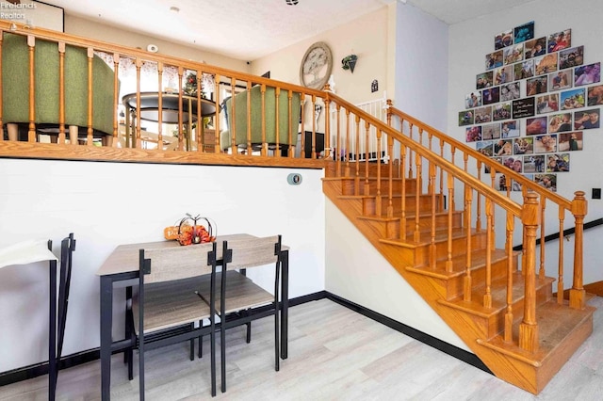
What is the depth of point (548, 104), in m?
3.587
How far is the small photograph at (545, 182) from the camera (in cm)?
360.5
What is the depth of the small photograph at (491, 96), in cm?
405.1
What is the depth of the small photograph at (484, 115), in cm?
412.5
